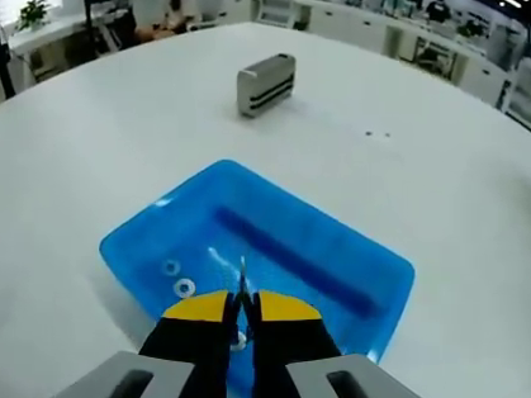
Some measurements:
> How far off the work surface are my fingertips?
Around 2.4 inches.
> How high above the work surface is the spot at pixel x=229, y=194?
Around 1.1 inches.
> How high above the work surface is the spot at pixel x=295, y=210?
Around 1.8 inches.
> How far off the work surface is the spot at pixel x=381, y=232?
Around 0.0 inches.
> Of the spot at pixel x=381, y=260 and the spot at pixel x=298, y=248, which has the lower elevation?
The spot at pixel x=298, y=248.
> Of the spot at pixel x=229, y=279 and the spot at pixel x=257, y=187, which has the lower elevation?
The spot at pixel x=229, y=279.
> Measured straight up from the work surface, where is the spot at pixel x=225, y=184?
Around 1.5 inches.
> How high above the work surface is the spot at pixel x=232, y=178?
Around 1.8 inches.
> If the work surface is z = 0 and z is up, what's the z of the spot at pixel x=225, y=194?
Around 1.1 inches.
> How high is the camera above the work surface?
Around 7.4 inches.
